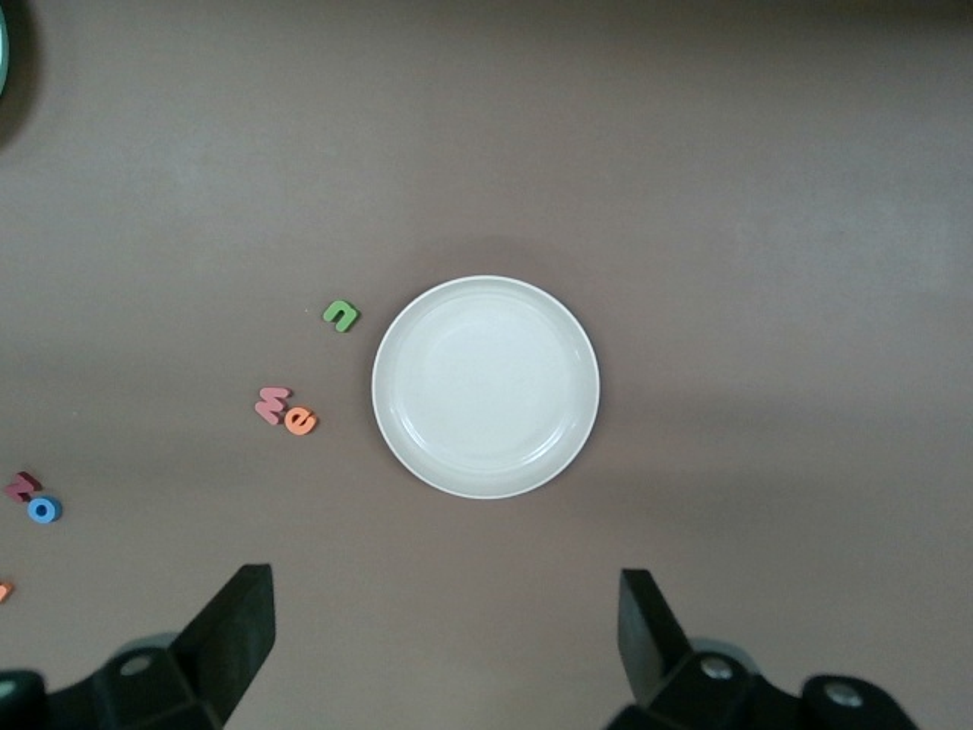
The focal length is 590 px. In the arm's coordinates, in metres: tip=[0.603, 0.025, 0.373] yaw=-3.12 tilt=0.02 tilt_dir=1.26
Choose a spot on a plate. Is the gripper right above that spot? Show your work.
Plate: pixel (484, 373)
Spot straight below the gripper: (476, 380)
Gap right in the image ~ 0.007 m
Gap up in the image ~ 0.007 m
Image right, in the arm's axes = (cos(yaw), sin(yaw)) = (cos(-3.12), sin(-3.12)) = (-1.000, -0.022)
Image up, in the arm's axes = (-sin(yaw), cos(yaw)) = (0.022, -1.000)
Move = gap right * image right + gap up * image up = 0.007 * (-1.000, -0.022) + 0.007 * (0.022, -1.000) = (-0.007, -0.007) m
New position = tip + move = (0.603, 0.025) + (-0.007, -0.007) = (0.596, 0.018) m
Length of the move = sqrt((-0.007)**2 + (-0.007)**2) = 0.010 m
Lined up (within 0.02 m)? 0.010 < 0.02, so yes
